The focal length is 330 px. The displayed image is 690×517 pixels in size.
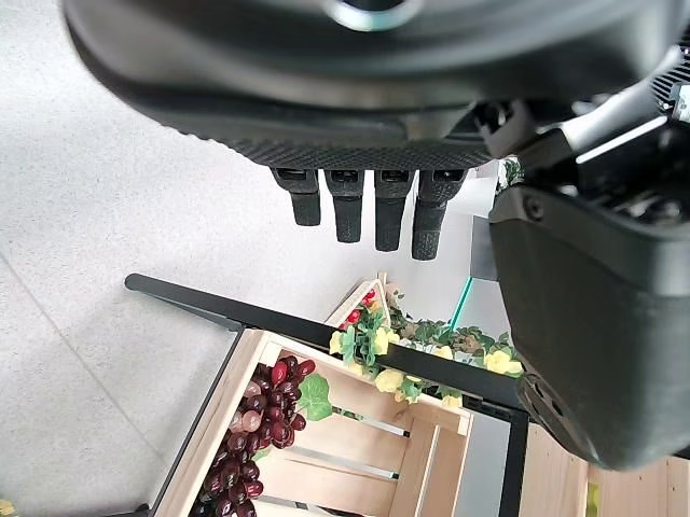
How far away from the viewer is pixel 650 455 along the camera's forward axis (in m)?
0.062

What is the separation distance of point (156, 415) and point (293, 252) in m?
0.551

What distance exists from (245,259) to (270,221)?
0.456 feet

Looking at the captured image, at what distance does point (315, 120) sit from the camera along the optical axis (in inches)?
2.09

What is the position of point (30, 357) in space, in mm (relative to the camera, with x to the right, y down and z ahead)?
(-517, 138, 503)

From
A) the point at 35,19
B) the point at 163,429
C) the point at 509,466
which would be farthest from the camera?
the point at 163,429

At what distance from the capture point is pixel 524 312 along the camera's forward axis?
0.076 metres

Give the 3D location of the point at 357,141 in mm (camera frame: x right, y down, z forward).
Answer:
(-1, -24, 61)

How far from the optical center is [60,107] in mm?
505

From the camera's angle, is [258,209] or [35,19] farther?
[258,209]

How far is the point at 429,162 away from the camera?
3.25 inches

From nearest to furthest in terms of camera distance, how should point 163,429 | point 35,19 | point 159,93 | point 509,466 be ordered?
point 159,93 < point 509,466 < point 35,19 < point 163,429

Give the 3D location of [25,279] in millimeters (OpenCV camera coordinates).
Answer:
(-510, 16, 489)

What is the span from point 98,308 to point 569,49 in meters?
0.738

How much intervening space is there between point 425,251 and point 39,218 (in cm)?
62.3

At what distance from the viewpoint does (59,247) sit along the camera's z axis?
20.57 inches

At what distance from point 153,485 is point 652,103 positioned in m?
0.952

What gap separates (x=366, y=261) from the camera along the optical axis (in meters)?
1.498

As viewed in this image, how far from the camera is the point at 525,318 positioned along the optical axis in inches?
3.00

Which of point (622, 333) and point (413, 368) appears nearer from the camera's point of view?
point (622, 333)

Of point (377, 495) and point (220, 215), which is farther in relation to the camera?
point (220, 215)

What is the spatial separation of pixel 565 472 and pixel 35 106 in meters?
0.798

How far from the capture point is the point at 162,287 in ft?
1.879
